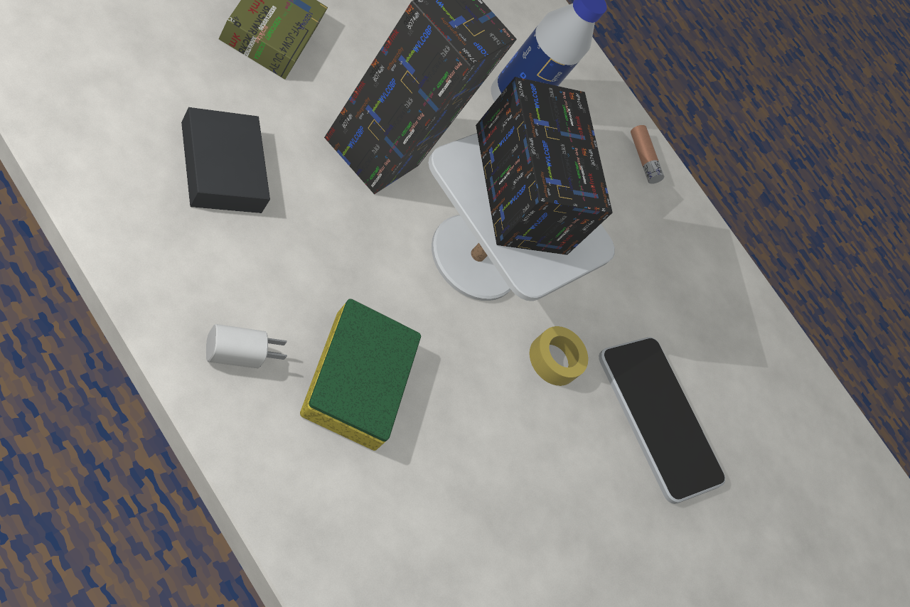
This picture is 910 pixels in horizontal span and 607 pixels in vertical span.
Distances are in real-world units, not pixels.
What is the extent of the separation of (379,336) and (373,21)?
14.91 inches

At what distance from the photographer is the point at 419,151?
3.475 ft

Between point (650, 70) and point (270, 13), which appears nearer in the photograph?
point (270, 13)

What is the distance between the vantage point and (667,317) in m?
1.172

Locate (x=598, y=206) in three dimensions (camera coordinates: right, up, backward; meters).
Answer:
(0.117, 0.079, -0.947)

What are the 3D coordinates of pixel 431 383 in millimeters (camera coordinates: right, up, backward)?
(-21, -69, -1002)

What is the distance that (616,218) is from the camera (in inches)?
47.49

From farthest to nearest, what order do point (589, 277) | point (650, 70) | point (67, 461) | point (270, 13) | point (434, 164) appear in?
point (650, 70)
point (67, 461)
point (589, 277)
point (270, 13)
point (434, 164)

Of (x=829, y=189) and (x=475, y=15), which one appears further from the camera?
(x=829, y=189)

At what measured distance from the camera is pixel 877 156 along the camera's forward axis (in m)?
2.782

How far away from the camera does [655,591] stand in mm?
1008

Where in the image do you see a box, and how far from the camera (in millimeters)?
[417, 87], 968 millimeters

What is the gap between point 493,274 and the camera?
1.081 metres

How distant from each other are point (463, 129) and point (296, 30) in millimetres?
194

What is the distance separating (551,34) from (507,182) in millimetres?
223

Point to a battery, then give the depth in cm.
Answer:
(647, 154), 125.2 cm

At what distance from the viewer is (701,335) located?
1.183 meters

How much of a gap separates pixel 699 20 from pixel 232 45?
1.856 m

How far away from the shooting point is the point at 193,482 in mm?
888
